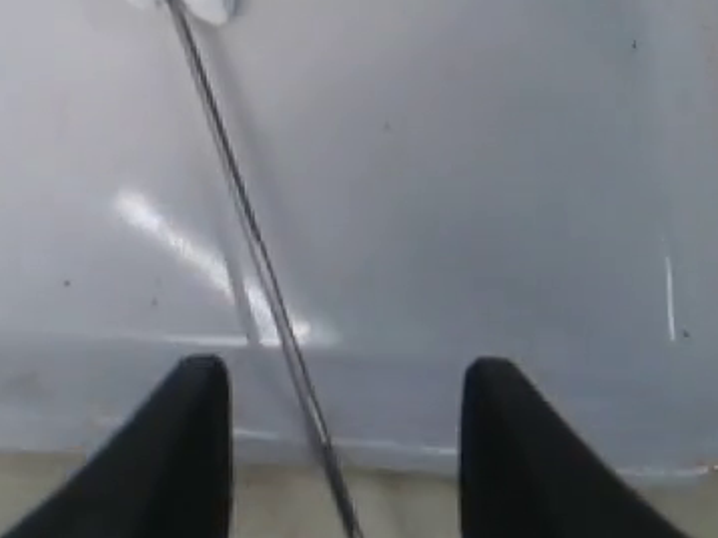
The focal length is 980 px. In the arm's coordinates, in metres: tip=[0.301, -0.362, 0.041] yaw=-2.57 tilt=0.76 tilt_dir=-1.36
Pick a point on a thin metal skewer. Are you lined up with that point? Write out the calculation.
Thin metal skewer: pixel (313, 418)
Spot straight below the gripper: (269, 447)
Error right in the picture ≈ 0.008 m
Error up in the picture ≈ 0.005 m
Picture right, in the arm's axes = (cos(yaw), sin(yaw)) = (cos(-2.57), sin(-2.57)) = (-0.841, -0.541)
Picture up, in the arm's axes = (-sin(yaw), cos(yaw)) = (0.541, -0.841)
Move = error right × picture right + error up × picture up = 0.008 × (-0.841, -0.541) + 0.005 × (0.541, -0.841) = (-0.004, -0.009) m
Target = tip + move = (0.301, -0.362) + (-0.004, -0.009) = (0.297, -0.371) m
Length of the move = √((-0.004)² + (-0.009)²) = 0.010 m
Lined up (within 0.02 m)? 0.010 < 0.02, so yes
